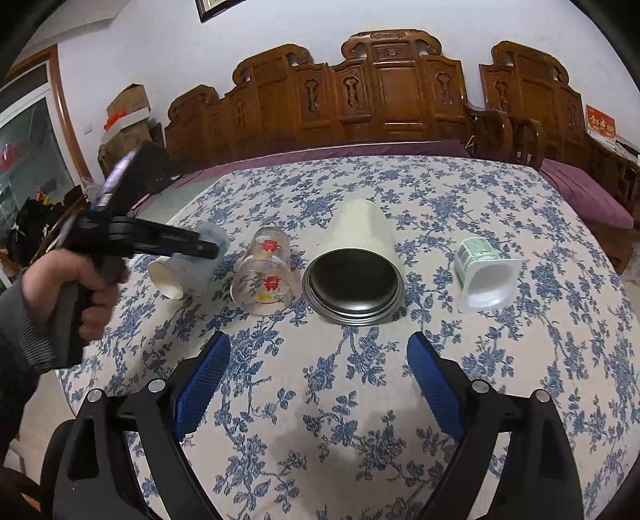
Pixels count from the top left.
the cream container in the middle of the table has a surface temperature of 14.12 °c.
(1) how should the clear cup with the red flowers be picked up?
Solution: grip its sides gently and lift slowly
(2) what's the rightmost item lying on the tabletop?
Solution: it's a small white and green plastic cup lying on its side.
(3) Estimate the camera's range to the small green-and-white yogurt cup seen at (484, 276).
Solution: 19.6 centimetres.
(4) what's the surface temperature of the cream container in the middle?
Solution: 14.12 °c
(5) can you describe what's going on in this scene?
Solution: several cups and containers are lying on their sides on a table with a blue and white floral cloth, with black gripper jaws with blue pads in front of them. a hand on the left is holding a black device, and there's carved wooden seating with purple cushions behind the table.
